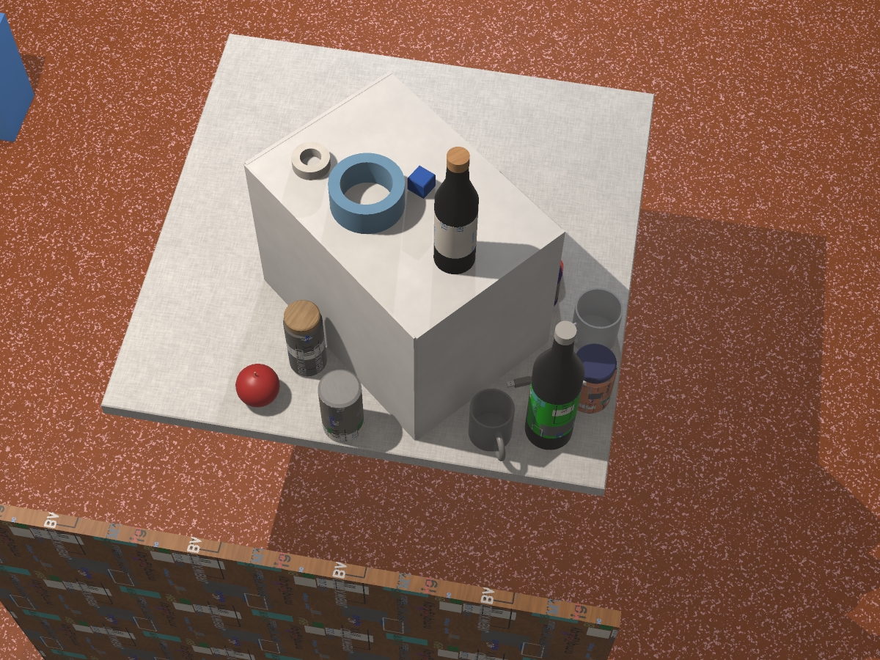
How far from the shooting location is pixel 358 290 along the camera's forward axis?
1958 millimetres

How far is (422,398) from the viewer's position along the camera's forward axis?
205.5 centimetres

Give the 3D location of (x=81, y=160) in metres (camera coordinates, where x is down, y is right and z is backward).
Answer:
(-0.409, -0.864, -3.311)

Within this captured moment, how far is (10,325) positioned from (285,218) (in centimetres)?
127.5

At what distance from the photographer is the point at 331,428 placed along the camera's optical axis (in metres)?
2.121

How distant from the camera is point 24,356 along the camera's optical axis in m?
3.027

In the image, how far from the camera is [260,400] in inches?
84.44

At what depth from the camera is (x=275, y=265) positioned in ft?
7.253

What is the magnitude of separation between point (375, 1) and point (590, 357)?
1.778m

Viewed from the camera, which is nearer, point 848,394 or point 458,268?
point 458,268

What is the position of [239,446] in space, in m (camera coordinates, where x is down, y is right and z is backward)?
(0.247, -0.426, -2.920)

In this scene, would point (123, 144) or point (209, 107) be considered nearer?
point (209, 107)

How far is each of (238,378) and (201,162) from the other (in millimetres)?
482

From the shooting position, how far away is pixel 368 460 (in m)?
2.906

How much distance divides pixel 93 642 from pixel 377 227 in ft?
2.406

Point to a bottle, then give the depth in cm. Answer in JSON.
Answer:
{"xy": [455, 215], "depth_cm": 182.8}

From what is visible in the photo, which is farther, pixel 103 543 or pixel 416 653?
pixel 416 653

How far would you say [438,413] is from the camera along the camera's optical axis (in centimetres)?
213.9
